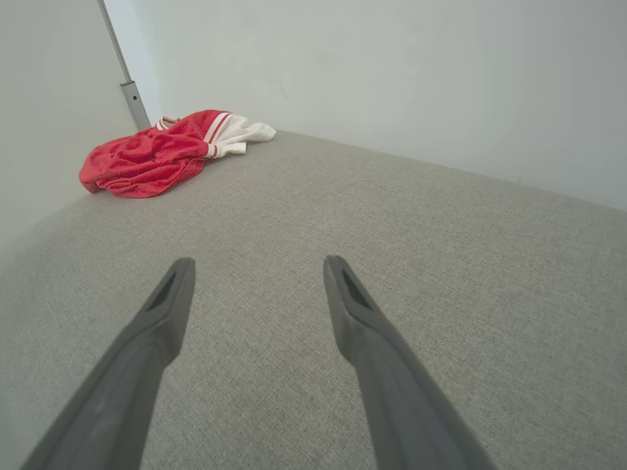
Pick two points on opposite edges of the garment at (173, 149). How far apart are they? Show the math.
Physical size ≈ 25.2 cm
Edge pixels: (87, 188), (245, 118)
Apparent size = √((245 - 87)² + (188 - 118)²) = 173 px
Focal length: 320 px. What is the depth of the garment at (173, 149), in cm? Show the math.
Distance from the camera = focal length × physical size / apparent size = 320 × 25.2 / 173 = 46.6 cm
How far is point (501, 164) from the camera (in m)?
0.47
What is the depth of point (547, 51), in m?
0.37
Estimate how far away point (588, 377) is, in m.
0.17
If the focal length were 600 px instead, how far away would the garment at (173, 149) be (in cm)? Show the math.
Distance from the camera = focal length × physical size / apparent size = 600 × 25.2 / 173 = 87.4 cm
